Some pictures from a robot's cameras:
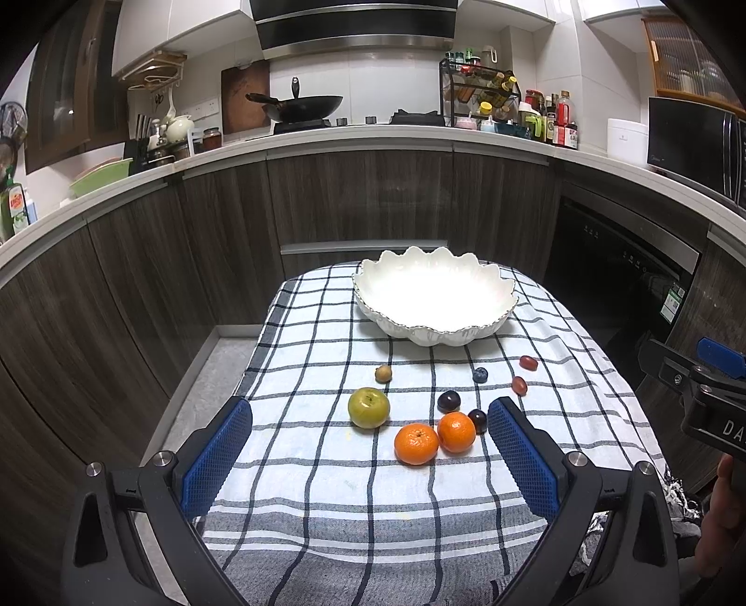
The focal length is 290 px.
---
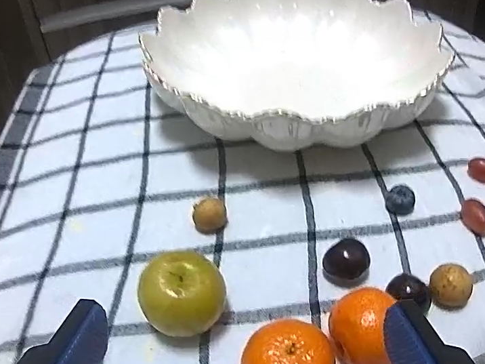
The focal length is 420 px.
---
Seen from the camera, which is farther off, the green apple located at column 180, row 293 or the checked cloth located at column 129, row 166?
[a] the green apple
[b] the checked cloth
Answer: b
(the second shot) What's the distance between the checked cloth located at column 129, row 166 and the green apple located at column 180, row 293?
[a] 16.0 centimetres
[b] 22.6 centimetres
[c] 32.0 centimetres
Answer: a
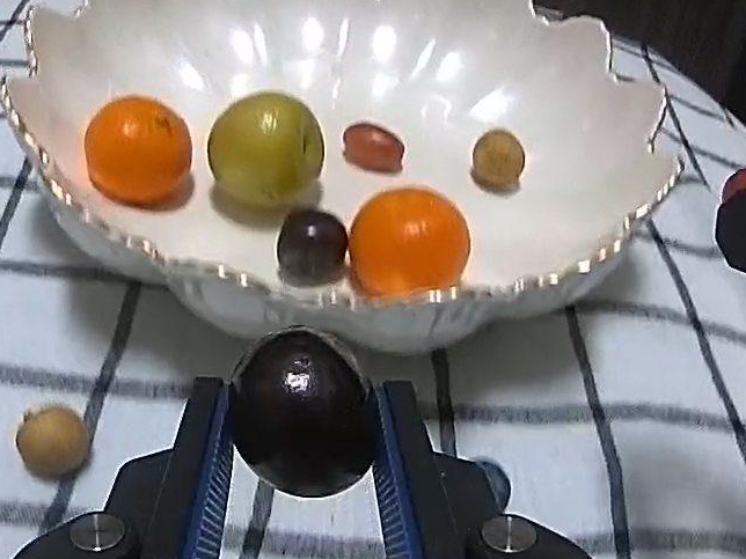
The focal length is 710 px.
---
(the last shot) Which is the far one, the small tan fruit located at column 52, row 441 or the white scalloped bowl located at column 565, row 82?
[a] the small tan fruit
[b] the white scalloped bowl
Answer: b
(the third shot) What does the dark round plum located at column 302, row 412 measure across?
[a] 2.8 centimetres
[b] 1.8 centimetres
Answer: a
